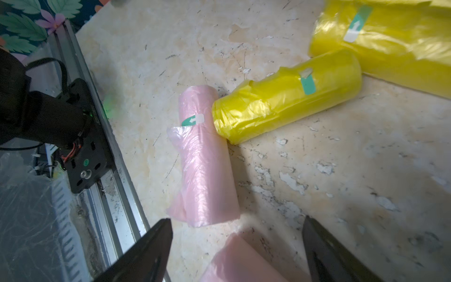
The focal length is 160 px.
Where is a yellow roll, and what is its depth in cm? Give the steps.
Location: (265, 104)
Endpoints: (214, 122), (359, 65)
Apparent size = √((359 − 214)² + (122 − 65)²) = 156 px
Actual size ≈ 13.0 cm
Depth = focal length × actual size ÷ apparent size = 160 × 13.0 ÷ 156 = 13.3 cm
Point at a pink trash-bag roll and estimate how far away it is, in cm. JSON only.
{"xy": [204, 205], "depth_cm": 13.5}
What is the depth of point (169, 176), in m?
0.204
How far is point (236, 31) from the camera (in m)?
0.233
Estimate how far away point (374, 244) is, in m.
0.134
